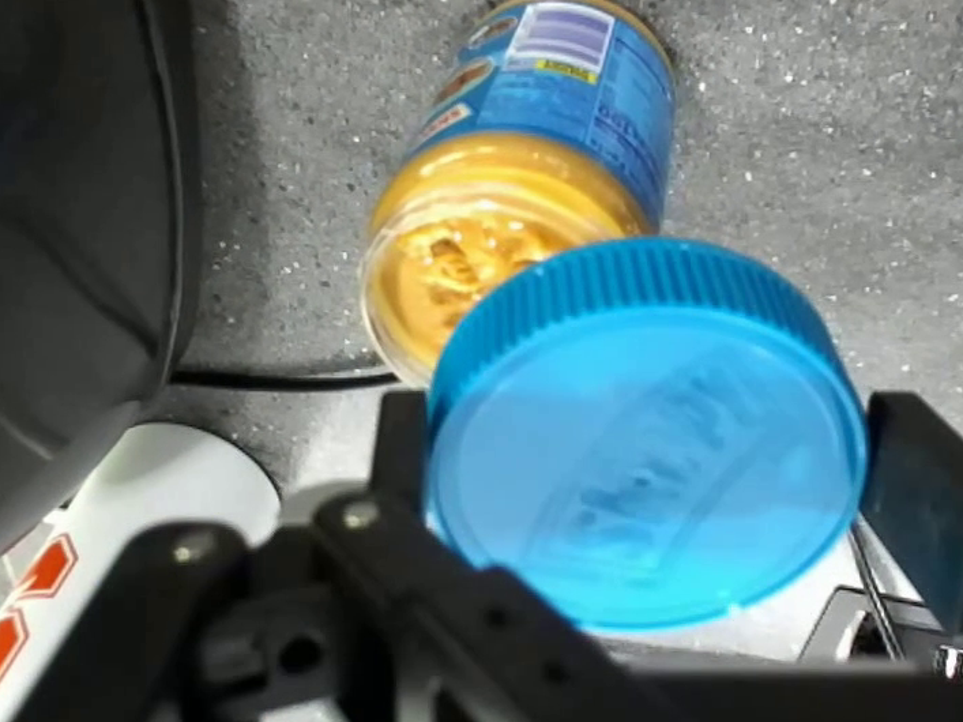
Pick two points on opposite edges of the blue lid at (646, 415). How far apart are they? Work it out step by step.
Real size: about 6.8 cm
Endpoints: (646, 237), (646, 631)
Size in pixels = 631 - 237 = 394 px
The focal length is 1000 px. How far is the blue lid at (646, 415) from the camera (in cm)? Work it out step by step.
Distance from the camera = focal length * real size / size in pixels = 1000 * 6.8 / 394 = 17.3 cm
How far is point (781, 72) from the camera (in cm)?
31.0
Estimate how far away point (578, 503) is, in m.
0.16
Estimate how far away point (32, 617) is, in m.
0.40
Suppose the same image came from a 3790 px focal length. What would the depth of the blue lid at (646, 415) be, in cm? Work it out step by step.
Distance from the camera = focal length * real size / size in pixels = 3790 * 6.8 / 394 = 65.4 cm
